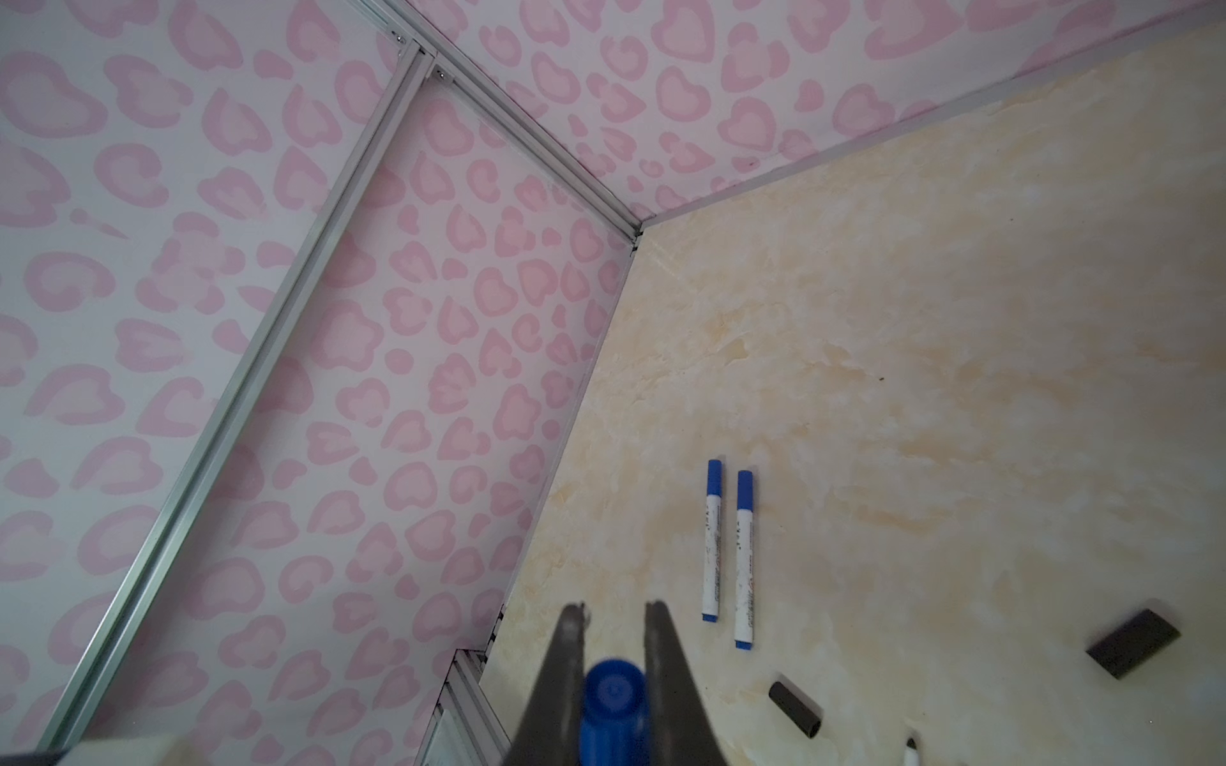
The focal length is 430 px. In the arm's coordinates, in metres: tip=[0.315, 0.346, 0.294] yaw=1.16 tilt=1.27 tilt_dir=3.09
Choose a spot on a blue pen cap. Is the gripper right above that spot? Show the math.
Blue pen cap: pixel (615, 740)
Spot straight below the gripper: (970, 688)
Error right in the picture ≈ 0.010 m (measured parallel to the ground, though from here the point appears left of the landing spot)
Error up in the picture ≈ -0.018 m
Picture right, in the arm's axes = (cos(yaw), sin(yaw)) = (cos(1.16), sin(1.16)) = (0.399, 0.917)
Picture up, in the arm's axes = (-sin(yaw), cos(yaw)) = (-0.917, 0.399)
Move = error right × picture right + error up × picture up = 0.010 × (0.399, 0.917) + (-0.018) × (-0.917, 0.399) = (0.020, 0.002) m
New position = tip + move = (0.315, 0.346) + (0.020, 0.002) = (0.335, 0.348) m
Distance to move = √(0.020² + 0.002²) = 0.02010 m
Lined up (within 0.02 m)? 0.02010 ≥ 0.02, so no
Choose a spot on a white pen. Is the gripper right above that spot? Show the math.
White pen: pixel (712, 464)
Spot straight below the gripper: (970, 688)
Error right in the picture ≈ -0.138 m
Error up in the picture ≈ 0.181 m
Picture right, in the arm's axes = (cos(yaw), sin(yaw)) = (cos(1.16), sin(1.16)) = (0.399, 0.917)
Picture up, in the arm's axes = (-sin(yaw), cos(yaw)) = (-0.917, 0.399)
Move = error right × picture right + error up × picture up = -0.138 × (0.399, 0.917) + 0.181 × (-0.917, 0.399) = (-0.221, -0.054) m
New position = tip + move = (0.315, 0.346) + (-0.221, -0.054) = (0.094, 0.292) m
Distance to move = √((-0.221)² + (-0.054)²) = 0.228 m
Lined up (within 0.02 m)? 0.228 ≥ 0.02, so no
